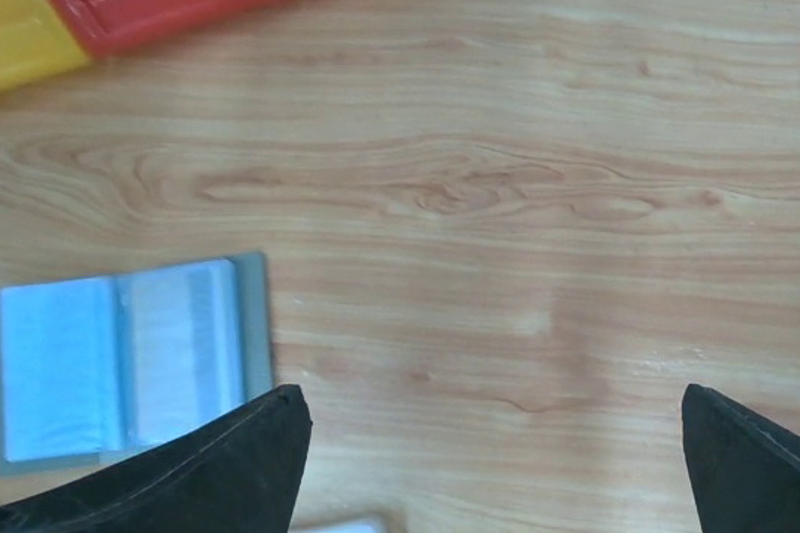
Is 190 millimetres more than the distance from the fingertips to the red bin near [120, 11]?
no
